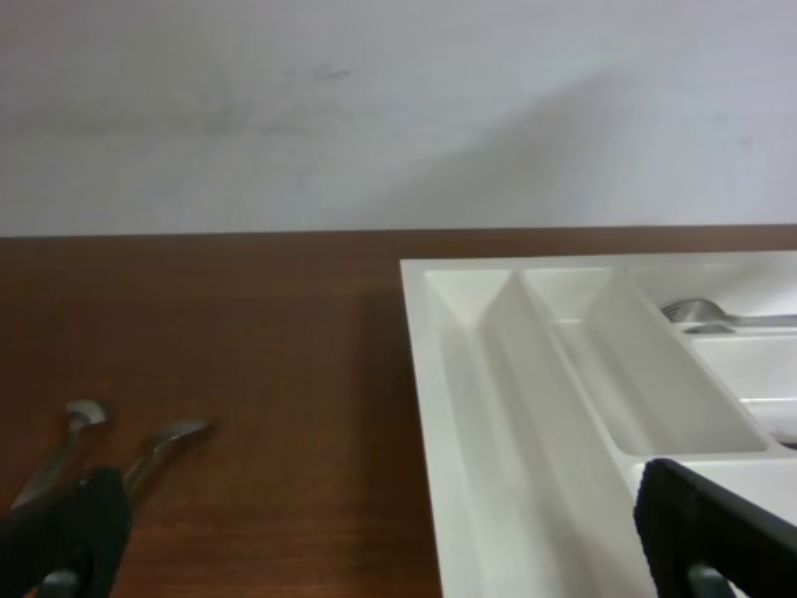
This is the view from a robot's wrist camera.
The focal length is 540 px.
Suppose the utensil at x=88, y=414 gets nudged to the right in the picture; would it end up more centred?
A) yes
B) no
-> A
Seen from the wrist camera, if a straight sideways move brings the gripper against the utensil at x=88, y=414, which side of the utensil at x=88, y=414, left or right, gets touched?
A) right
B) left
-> A
